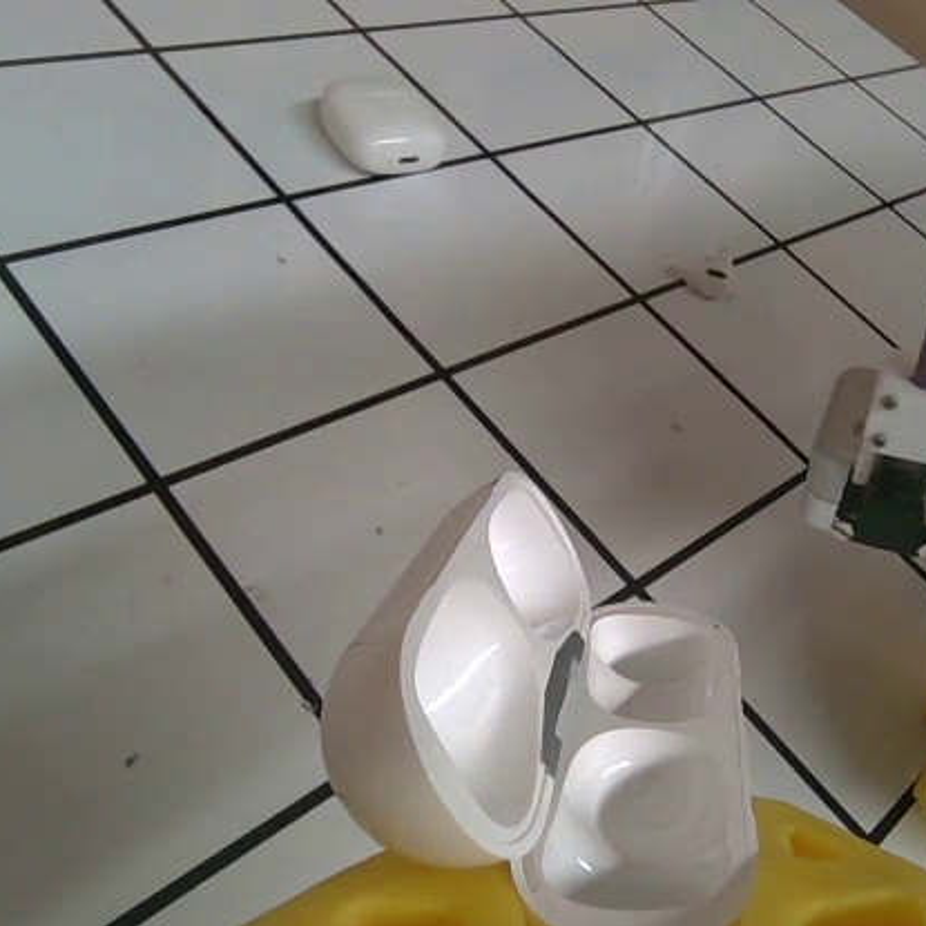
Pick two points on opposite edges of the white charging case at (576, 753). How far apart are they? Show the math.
Real span: about 3.8 cm
Edges: (381, 606), (751, 886)
Span in pixels = sqrt((751 - 381)^2 + (886 - 606)^2) = 464 px
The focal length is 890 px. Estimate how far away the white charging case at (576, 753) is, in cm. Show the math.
Depth = focal length * real span / span in pixels = 890 * 3.8 / 464 = 7.3 cm
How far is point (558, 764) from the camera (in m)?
0.082
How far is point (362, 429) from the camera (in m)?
0.278
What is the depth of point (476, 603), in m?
0.084
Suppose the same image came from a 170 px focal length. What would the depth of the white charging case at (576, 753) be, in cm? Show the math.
Depth = focal length * real span / span in pixels = 170 * 3.8 / 464 = 1.4 cm
